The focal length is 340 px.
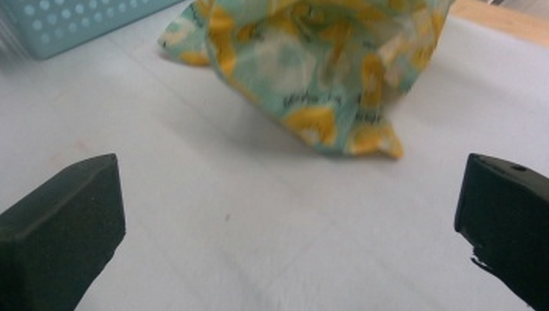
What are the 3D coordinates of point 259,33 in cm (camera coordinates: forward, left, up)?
(21.6, 1.0, 7.9)

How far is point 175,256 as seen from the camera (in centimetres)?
20.8

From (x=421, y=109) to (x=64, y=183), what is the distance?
0.916ft

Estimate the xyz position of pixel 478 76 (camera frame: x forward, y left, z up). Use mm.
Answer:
(314, -187, 73)

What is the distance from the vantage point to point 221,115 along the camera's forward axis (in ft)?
0.943

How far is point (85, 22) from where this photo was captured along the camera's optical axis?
1.151ft

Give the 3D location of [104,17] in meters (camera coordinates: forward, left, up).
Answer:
(0.363, 0.191, 0.155)

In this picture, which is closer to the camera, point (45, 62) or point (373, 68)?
point (373, 68)

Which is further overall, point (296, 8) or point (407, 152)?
point (407, 152)

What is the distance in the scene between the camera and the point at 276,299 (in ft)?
0.630

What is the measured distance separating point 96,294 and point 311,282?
126 mm

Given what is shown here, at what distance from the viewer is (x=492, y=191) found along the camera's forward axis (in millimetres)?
81

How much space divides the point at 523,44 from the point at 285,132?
0.270 m

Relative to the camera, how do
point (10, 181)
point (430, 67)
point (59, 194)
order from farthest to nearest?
point (430, 67), point (10, 181), point (59, 194)

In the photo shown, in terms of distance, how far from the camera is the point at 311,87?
0.237 meters

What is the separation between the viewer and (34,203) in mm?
62

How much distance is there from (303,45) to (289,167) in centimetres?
8.7

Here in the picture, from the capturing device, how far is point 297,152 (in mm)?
259

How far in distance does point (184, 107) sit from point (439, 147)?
0.211 meters

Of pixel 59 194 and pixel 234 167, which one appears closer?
pixel 59 194

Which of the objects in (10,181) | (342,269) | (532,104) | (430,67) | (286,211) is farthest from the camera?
(430,67)

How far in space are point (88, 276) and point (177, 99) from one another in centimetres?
24.7

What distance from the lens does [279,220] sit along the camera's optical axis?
221mm
